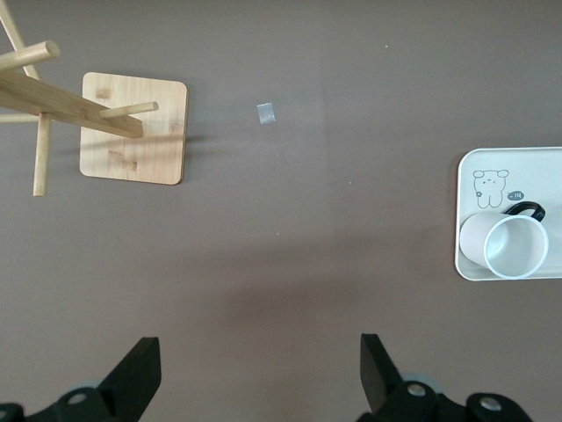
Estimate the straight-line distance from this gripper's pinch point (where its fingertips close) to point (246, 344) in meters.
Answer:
0.45

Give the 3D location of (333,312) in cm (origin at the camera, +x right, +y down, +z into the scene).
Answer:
(8.4, 16.6, 57.7)

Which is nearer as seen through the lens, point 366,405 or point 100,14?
point 100,14

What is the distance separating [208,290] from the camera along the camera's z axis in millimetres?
569

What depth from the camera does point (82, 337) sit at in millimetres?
574

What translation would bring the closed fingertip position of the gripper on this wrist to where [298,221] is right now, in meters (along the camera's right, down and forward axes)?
(0.034, -0.051, 0.394)

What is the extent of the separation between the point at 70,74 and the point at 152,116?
5.66 inches

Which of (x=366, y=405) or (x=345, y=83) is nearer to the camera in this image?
(x=345, y=83)

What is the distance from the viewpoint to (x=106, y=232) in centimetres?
55.5

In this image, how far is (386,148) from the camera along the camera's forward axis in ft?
1.79

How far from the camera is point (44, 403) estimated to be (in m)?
0.58

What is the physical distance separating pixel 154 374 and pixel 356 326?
488 mm

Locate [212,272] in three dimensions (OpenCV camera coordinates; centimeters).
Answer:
(-11.8, 9.6, 56.5)

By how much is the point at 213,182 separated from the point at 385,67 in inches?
12.89

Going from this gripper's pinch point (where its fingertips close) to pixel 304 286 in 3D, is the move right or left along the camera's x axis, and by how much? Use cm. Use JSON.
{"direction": "right", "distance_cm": 4.5}

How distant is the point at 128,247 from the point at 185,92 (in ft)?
0.87

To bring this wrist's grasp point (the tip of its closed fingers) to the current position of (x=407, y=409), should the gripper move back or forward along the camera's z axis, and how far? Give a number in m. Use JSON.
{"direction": "back", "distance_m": 0.069}

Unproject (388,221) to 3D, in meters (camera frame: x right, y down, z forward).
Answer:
(0.173, 0.010, 0.561)

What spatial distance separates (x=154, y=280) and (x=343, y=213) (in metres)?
0.33

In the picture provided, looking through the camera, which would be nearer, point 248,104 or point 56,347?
point 248,104

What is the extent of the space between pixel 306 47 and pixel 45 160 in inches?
15.58

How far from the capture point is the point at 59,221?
1.808 feet

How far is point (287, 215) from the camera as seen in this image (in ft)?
1.83

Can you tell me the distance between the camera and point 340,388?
59.3 cm

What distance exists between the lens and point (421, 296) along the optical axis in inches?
22.70
